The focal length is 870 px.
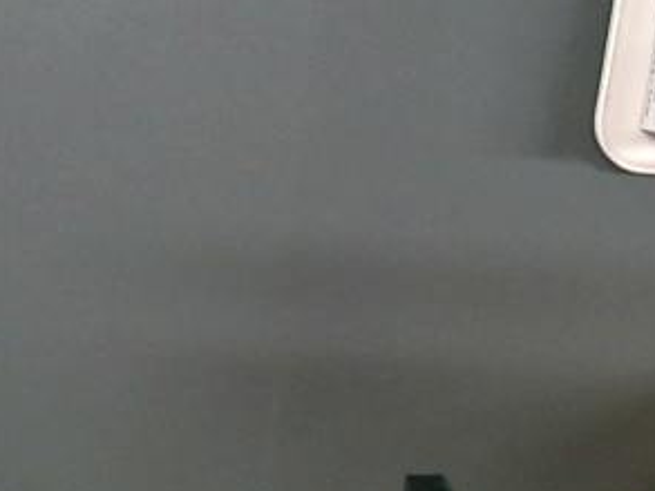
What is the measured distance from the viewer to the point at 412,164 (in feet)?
1.893

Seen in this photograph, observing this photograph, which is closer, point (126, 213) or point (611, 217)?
point (126, 213)

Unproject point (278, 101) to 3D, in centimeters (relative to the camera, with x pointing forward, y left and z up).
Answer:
(55.4, 3.2, 9.3)

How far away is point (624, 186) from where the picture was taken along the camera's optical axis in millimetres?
602

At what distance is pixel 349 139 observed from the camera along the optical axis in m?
0.567

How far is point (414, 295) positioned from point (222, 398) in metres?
0.149

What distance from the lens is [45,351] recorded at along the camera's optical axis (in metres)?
0.573

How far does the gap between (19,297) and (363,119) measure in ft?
0.841

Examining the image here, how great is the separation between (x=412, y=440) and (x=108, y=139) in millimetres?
297

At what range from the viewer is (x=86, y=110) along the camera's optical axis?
1.762ft

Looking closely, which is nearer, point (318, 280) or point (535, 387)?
point (318, 280)

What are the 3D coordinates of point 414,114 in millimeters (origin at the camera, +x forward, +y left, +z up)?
(569, -55, 85)

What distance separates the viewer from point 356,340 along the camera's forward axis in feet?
1.976

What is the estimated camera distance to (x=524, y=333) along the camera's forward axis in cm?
61.8

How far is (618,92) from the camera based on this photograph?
0.581m

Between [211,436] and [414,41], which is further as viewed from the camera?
[211,436]

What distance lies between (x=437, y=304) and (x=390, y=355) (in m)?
0.048

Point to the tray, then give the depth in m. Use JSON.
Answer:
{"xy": [629, 121], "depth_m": 0.587}
